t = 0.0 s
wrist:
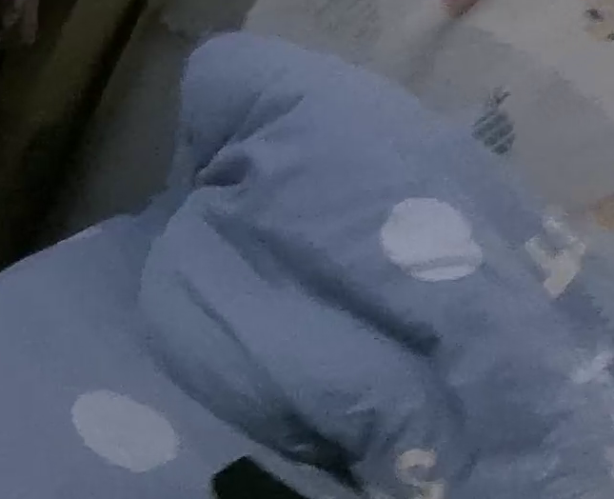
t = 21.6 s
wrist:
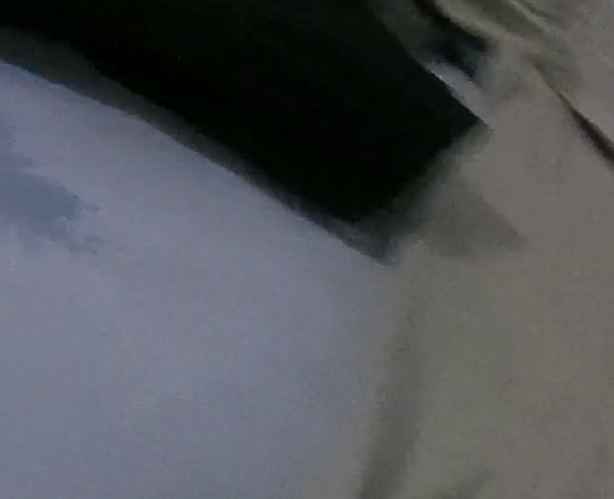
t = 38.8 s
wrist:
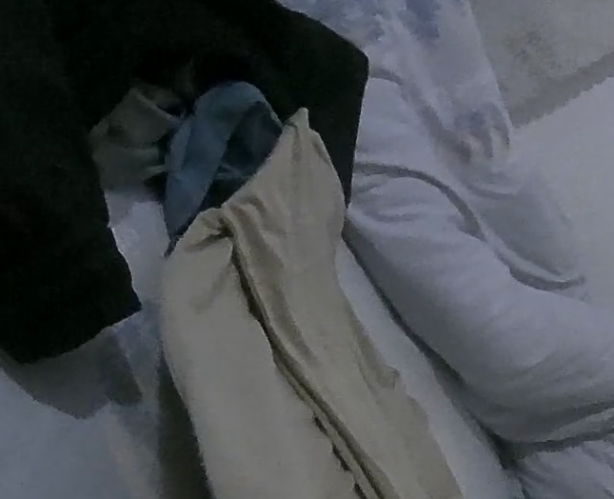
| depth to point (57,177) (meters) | 0.28 |
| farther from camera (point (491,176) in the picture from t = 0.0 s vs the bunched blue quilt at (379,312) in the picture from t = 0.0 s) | point (491,176) in the picture from t = 0.0 s |
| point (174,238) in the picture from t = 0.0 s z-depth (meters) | 0.70 |
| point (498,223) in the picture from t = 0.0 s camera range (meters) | 0.70 |
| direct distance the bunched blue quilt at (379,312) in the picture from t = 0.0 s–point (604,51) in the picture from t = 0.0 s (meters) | 0.68 |
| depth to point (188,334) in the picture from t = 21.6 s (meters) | 0.18 |
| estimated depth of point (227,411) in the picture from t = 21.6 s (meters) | 0.17 |
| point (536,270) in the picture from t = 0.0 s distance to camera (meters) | 0.71 |
